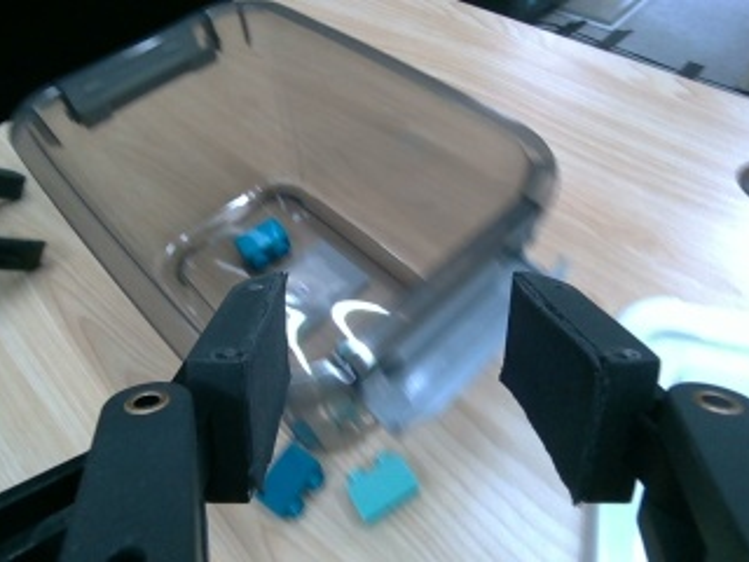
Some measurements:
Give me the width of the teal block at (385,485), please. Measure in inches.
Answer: It measures about 0.8in.
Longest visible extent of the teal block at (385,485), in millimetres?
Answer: It's about 30mm long.
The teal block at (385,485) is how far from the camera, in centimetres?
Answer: 24.2cm.
